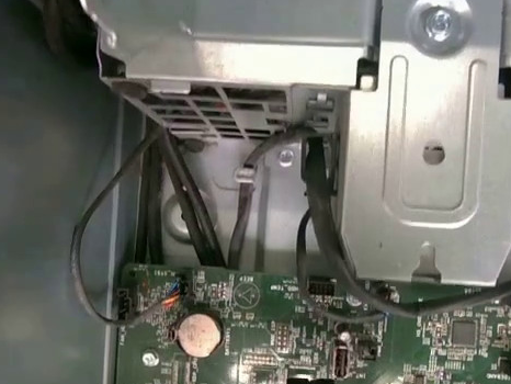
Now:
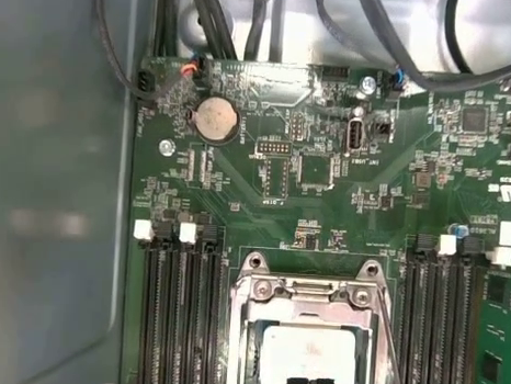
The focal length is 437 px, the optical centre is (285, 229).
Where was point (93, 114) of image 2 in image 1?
[71, 368]
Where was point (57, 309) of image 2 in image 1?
out of view
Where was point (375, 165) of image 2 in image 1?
[362, 378]
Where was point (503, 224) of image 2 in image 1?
out of view
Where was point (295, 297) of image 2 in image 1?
out of view
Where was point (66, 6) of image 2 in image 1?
[38, 301]
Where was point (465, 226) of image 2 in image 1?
out of view
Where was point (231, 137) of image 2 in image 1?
[215, 350]
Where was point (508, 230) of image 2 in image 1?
out of view
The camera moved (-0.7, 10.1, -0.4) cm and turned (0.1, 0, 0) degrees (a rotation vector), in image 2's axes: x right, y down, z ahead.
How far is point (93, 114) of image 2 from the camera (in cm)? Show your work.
In image 1: (71, 368)
Lens distortion: small
With the camera's turn undone = (71, 368) rotated by (-0.1, 0, 0) degrees = (71, 369)
Disparity in y = 369 - 114 = 255 px
Pixels from centre = 369 - 229 = 140 px
Depth = (focal length * move down - pixels from centre * move ahead) / disparity = (437 * 10.1 - 140 * (-0.4)) / 255 = (4413.7 - (-56)) / 255 = 4469.7 / 255 = 17.5 cm
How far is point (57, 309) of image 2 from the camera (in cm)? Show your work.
In image 1: out of view, so can't triangulate
Estimated depth ≈ 15.7 cm
